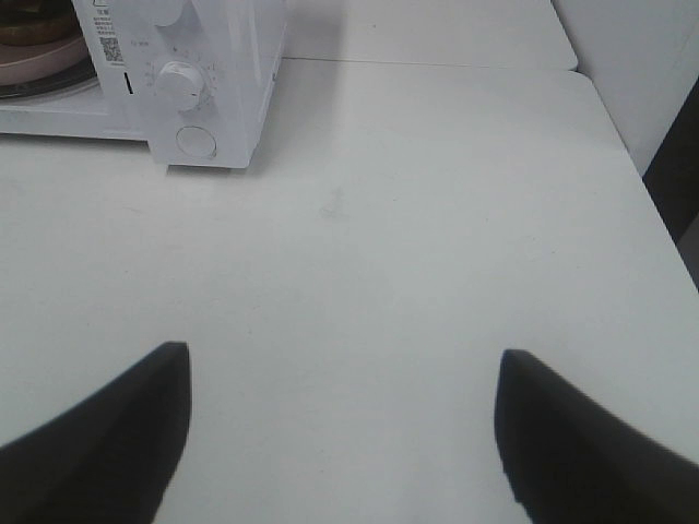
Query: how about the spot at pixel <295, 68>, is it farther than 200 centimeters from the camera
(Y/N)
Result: N.
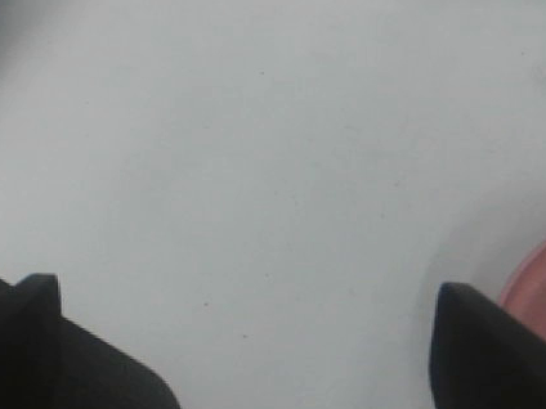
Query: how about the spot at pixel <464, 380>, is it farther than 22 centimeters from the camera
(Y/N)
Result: N.
